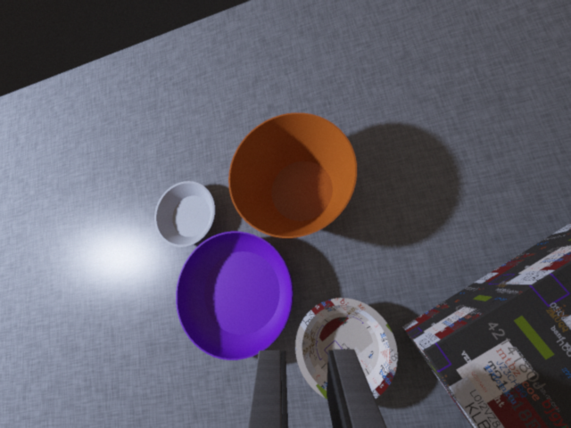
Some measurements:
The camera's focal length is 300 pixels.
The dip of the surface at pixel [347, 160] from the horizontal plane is 69 degrees.
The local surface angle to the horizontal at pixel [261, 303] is 0 degrees.
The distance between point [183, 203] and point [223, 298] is 0.089 m.
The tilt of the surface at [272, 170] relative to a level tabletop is 64 degrees.
